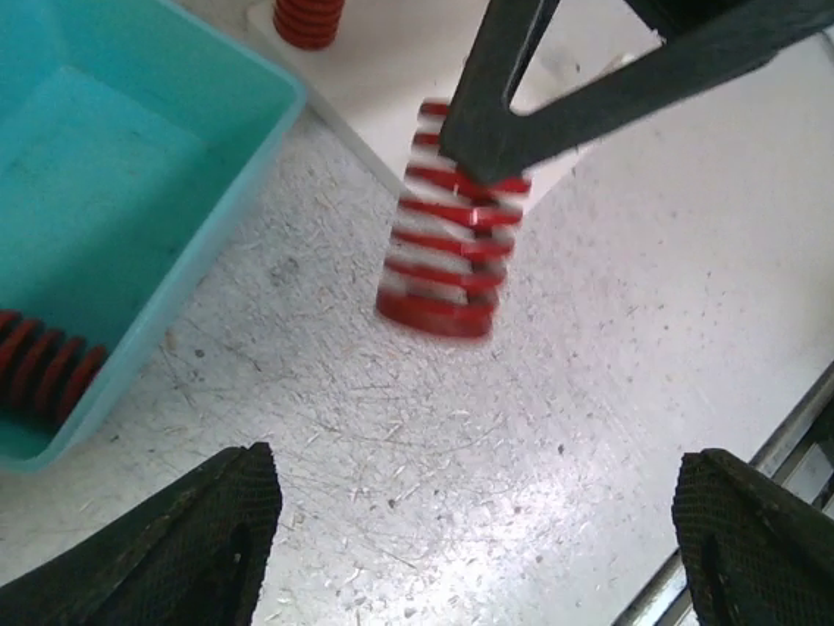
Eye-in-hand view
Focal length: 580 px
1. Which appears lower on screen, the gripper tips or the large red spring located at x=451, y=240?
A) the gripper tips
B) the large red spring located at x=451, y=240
A)
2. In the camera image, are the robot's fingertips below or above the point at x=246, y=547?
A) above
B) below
A)
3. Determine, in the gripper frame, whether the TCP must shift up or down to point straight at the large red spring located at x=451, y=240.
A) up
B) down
A)
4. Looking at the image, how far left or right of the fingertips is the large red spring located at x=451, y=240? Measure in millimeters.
left by 7 mm
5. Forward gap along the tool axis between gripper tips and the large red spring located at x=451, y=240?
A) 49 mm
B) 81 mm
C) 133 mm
A)
